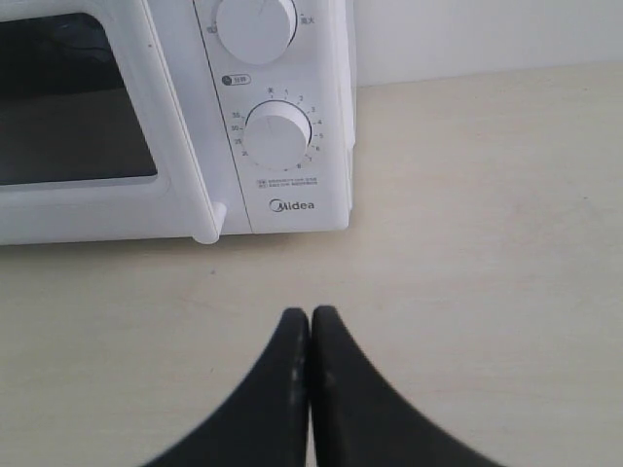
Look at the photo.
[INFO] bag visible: No.
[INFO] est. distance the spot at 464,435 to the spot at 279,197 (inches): 7.9
